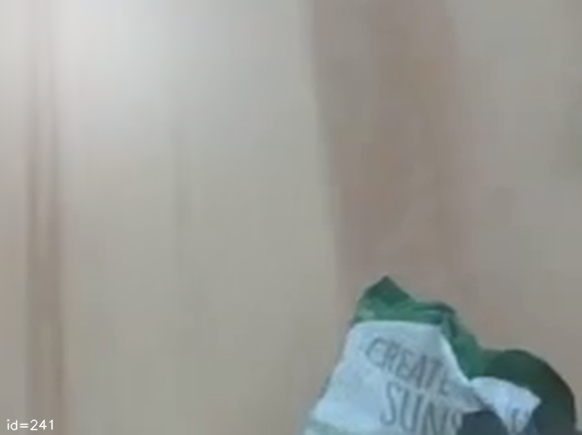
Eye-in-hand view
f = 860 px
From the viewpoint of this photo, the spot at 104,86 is 15.5 centimetres away.
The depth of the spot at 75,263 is 14.2 centimetres.
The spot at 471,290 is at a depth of 13.6 centimetres.
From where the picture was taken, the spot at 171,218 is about 14.4 centimetres away.
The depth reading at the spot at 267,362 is 13.4 centimetres.
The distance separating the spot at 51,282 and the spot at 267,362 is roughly 3.6 centimetres.
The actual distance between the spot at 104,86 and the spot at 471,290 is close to 7.1 centimetres.
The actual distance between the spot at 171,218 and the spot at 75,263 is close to 1.6 centimetres.
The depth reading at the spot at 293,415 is 13.0 centimetres.
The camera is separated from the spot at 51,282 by 14.2 centimetres.
